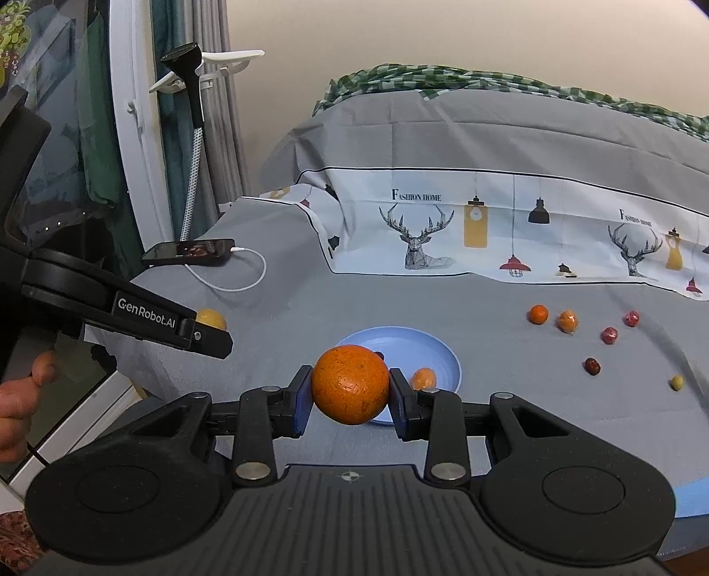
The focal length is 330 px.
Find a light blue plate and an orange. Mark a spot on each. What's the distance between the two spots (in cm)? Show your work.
Light blue plate: at (407, 348), depth: about 52.2 cm
Orange: at (350, 379), depth: about 12.3 cm
Offset across the image: about 10.3 cm
Depth offset = 52.2 - 12.3 = 39.9 cm
Total distance = sqrt(offset across the image^2 + depth offset^2) = sqrt(10.3^2 + 39.9^2) = 41.2 cm
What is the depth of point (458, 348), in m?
0.53
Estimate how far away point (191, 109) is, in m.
0.75
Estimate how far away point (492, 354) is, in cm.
50.4
